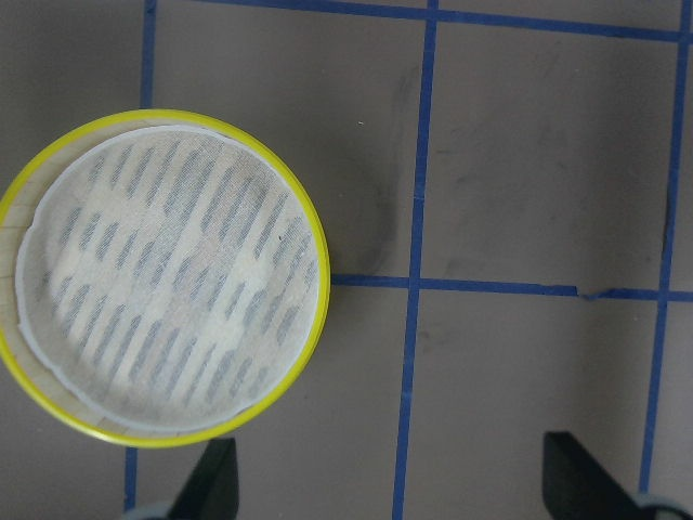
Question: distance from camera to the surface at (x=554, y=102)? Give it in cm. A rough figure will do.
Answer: 45 centimeters

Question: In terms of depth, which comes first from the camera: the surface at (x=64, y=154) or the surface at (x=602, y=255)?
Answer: The surface at (x=64, y=154)

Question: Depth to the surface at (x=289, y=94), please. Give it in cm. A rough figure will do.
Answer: 43 centimeters

